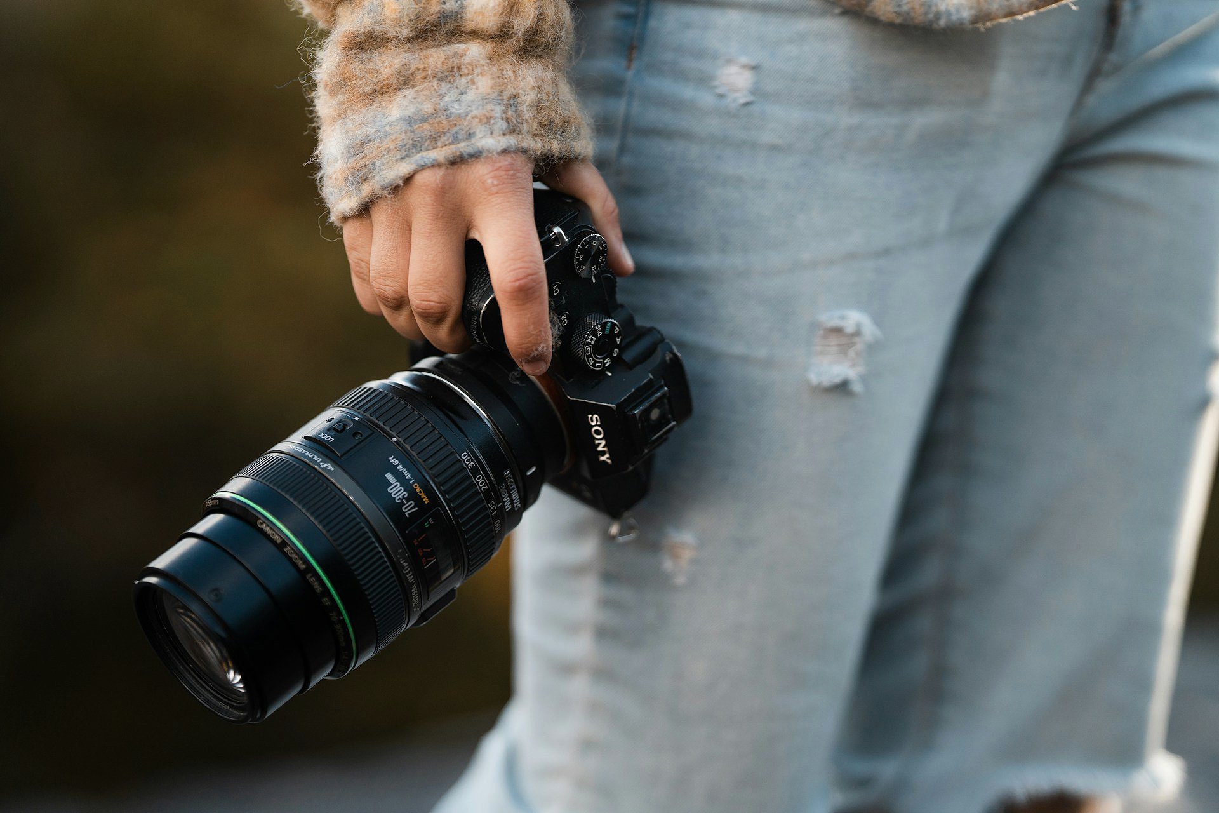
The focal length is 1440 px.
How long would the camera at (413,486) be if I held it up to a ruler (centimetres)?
21.9 centimetres
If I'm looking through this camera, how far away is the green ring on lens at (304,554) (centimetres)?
52.3 centimetres
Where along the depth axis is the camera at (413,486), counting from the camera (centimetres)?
54.8 centimetres
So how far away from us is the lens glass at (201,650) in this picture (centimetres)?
54.2 centimetres
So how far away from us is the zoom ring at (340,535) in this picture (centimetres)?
53.0 centimetres
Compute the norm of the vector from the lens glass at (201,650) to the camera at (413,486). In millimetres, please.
100 millimetres
